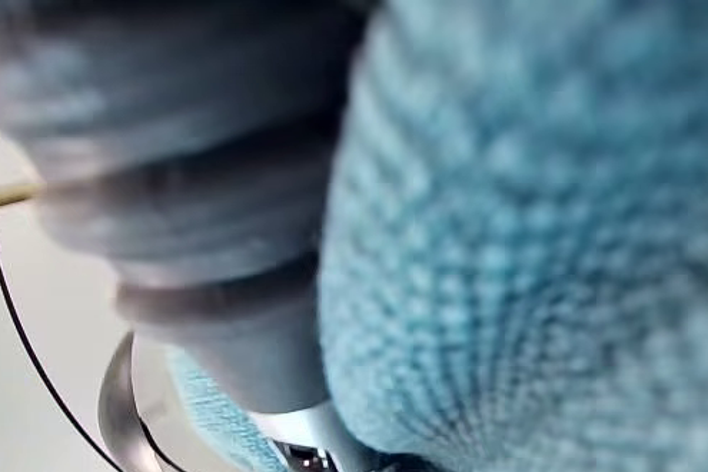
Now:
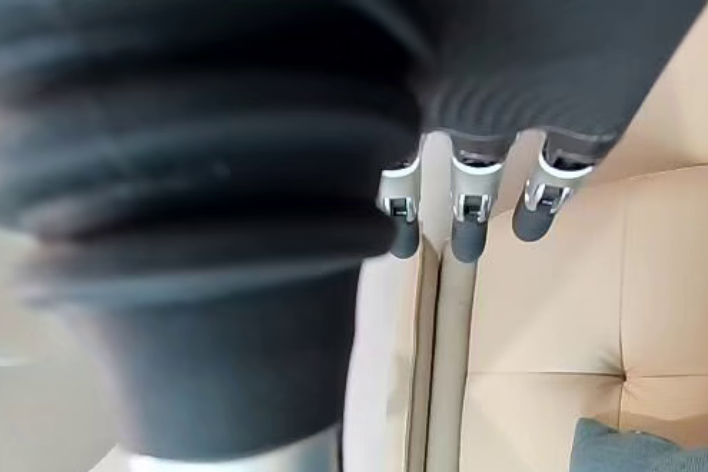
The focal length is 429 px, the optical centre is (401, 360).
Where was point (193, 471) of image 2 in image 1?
moved
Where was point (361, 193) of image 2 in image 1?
on the gripper
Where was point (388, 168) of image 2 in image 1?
moved
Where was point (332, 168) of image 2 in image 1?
on the gripper
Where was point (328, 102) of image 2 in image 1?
on the gripper
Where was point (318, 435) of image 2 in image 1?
on the gripper
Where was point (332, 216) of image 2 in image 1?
moved
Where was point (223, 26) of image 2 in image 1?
on the gripper
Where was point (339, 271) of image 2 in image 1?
on the gripper
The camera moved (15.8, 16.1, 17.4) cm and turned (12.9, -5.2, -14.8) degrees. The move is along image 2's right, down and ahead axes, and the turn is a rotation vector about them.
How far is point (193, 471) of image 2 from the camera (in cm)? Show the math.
In image 1: it moved, so can't triangulate
Depth ≈ 6.7 cm
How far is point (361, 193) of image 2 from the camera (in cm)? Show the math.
In image 1: it moves with the camera, so can't triangulate
Depth ≈ 6.1 cm
